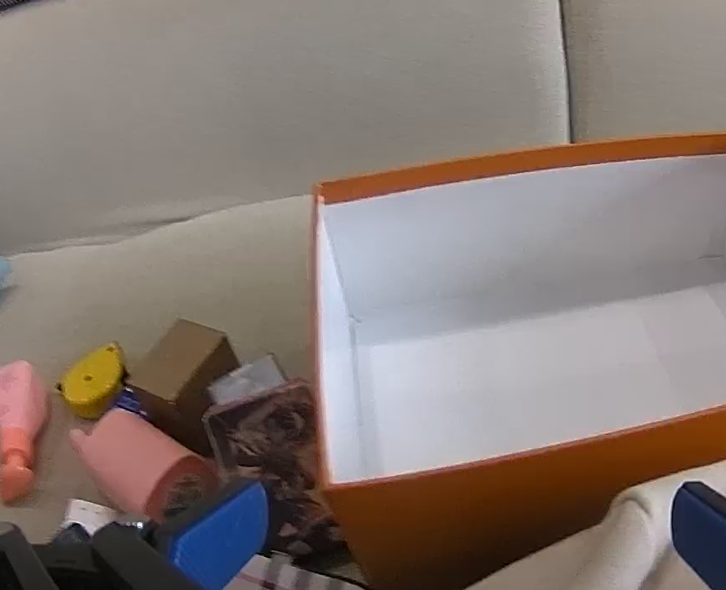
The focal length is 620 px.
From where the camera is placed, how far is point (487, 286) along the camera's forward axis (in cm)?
44.0

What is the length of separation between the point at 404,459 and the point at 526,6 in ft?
1.331

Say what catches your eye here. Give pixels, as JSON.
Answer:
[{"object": "orange box", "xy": [600, 497]}]

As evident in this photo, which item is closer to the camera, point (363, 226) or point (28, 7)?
point (363, 226)

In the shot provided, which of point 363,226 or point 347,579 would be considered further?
point 363,226

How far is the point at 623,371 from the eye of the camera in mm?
370

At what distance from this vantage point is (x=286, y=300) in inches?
19.67

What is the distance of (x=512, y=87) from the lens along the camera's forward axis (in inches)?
21.16

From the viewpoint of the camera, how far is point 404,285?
1.435ft

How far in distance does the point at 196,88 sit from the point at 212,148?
0.062 metres

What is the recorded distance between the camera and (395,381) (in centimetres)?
39.8

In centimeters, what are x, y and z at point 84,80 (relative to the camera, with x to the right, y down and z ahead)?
(-29.8, -22.1, 58.1)

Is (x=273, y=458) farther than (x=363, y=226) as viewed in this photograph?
No

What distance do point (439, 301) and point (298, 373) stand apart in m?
0.112

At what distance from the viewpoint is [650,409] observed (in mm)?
344

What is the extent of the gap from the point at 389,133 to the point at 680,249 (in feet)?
0.934

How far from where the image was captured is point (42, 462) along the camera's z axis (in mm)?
411

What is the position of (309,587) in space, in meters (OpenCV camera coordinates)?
(-0.031, 0.144, 0.288)
